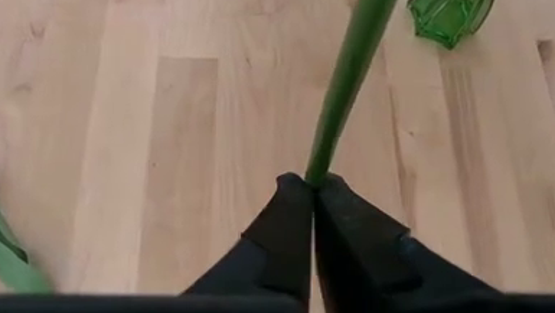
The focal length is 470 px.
> Where along the depth axis is the surface at (95, 241), counting from the camera? [centimetres] Answer in a sentence.
The surface at (95, 241) lies at roughly 32.2 cm from the camera.
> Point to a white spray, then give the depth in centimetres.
I can't spot any white spray.
> The surface at (385, 283) — depth? [centimetres] Answer in a sentence.
In camera coordinates, the surface at (385, 283) has a depth of 6.3 cm.
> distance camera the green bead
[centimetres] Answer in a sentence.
I can't spot any green bead.
